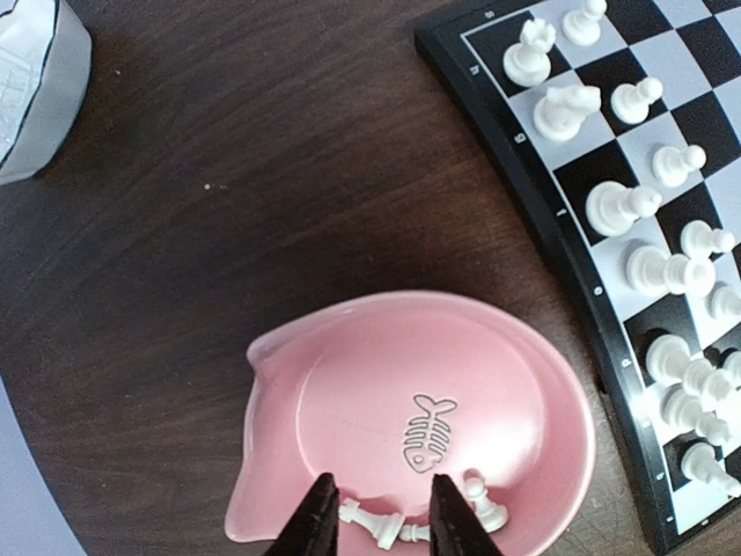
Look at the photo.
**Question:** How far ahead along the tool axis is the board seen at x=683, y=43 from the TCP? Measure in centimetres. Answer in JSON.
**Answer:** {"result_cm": 8.5}

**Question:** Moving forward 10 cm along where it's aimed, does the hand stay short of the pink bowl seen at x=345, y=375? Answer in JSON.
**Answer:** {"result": false}

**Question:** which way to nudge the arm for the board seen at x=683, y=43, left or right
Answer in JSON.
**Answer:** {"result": "right"}

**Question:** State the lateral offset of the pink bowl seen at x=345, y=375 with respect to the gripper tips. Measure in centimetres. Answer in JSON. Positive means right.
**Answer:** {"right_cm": -1.6}

